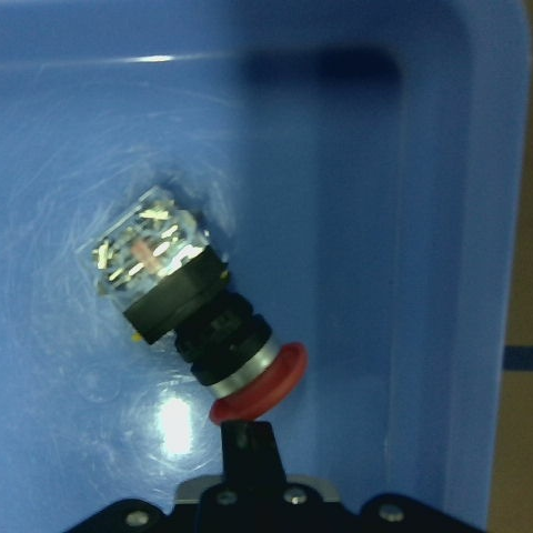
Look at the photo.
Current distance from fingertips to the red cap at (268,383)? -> 2 cm.
